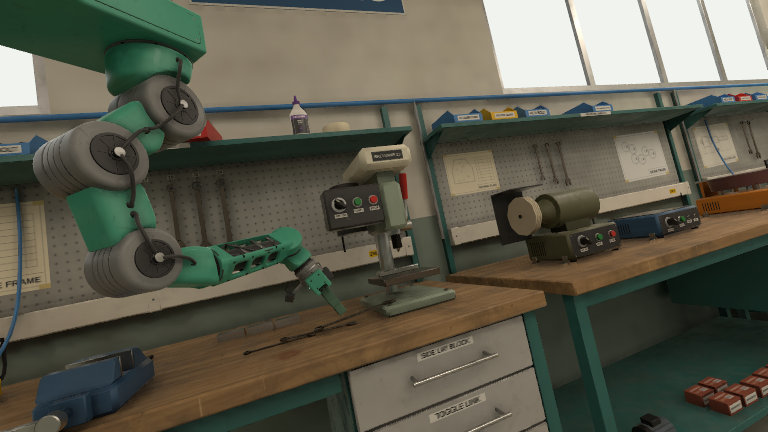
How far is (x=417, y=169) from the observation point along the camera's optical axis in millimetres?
1604

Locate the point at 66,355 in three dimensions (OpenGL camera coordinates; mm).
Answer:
(-1054, -463, -1093)

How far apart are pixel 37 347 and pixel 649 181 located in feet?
10.047

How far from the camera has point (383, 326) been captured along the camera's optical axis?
819 millimetres

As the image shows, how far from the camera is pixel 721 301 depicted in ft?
5.544

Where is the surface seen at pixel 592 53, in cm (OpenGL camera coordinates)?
(139.7, 108.9, -220.6)

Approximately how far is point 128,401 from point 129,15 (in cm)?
69.4

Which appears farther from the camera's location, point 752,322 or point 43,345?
point 752,322

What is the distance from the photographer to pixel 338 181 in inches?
57.23

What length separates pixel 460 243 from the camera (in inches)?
60.95

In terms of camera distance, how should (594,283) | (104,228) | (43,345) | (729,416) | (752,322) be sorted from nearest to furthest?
(104,228), (594,283), (43,345), (729,416), (752,322)

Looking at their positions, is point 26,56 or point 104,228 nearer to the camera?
point 104,228

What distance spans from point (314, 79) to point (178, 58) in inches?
37.96

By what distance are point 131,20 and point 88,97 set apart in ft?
3.206

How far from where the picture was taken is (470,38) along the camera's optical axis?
1.825m

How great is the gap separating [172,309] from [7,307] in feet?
1.503

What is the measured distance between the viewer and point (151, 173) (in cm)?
123.2

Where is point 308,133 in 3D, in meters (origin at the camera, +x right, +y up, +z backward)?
(-0.282, 0.308, -1.230)

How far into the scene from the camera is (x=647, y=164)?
6.914 ft

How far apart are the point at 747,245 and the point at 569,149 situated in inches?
35.34

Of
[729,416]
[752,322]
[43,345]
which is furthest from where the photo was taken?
[752,322]

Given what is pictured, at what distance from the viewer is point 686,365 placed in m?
1.601

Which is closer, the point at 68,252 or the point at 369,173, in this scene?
the point at 369,173
